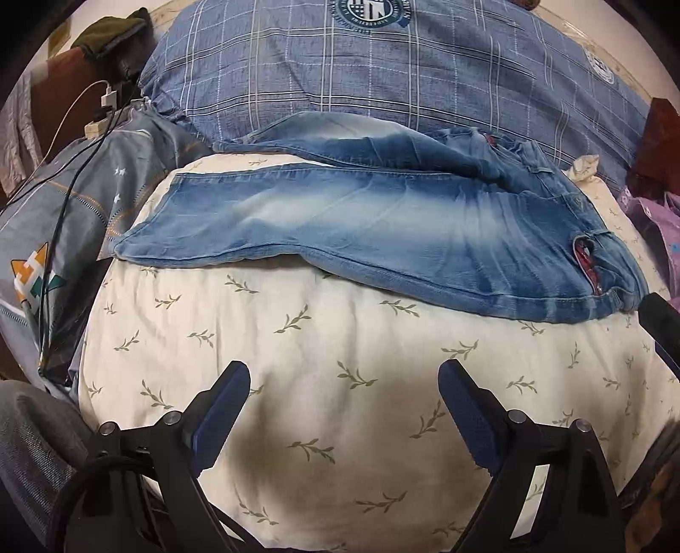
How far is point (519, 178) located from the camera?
12.92 inches

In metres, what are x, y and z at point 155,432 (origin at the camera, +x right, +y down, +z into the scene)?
(-0.061, 0.047, 0.061)

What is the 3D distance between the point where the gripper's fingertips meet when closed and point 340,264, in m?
0.102

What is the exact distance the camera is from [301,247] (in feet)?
0.738

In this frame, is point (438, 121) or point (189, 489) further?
point (438, 121)

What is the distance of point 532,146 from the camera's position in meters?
0.300

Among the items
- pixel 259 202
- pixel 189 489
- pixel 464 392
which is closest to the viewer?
pixel 189 489

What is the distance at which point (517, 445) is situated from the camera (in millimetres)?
55

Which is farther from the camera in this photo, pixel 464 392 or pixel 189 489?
pixel 464 392

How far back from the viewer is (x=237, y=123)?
404 millimetres

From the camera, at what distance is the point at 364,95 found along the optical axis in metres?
0.338

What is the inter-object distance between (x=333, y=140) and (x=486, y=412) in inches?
17.11

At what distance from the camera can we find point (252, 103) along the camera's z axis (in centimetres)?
37.8

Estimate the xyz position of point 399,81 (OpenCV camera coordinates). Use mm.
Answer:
(93, -321, 312)

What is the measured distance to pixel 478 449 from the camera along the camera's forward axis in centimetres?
6.9

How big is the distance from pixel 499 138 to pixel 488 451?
1.434ft

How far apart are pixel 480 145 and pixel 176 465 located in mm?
474

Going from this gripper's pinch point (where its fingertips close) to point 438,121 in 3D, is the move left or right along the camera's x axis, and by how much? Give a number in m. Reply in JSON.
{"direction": "right", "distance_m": 0.154}

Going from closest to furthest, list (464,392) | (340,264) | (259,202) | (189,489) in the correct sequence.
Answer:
(189,489) → (464,392) → (340,264) → (259,202)

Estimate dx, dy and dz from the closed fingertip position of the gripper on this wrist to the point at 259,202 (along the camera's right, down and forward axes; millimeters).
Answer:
(-105, -145, 191)

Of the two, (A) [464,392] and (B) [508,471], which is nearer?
(B) [508,471]

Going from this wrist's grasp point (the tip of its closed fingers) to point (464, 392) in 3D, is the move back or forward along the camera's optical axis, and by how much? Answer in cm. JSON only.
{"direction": "back", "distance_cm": 4.3}

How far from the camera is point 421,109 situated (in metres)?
0.330

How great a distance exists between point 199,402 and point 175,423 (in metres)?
0.014

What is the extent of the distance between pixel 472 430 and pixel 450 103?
428 millimetres

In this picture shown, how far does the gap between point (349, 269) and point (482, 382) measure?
0.136 m

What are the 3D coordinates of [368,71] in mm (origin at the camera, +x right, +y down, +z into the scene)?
(44, -342, 313)
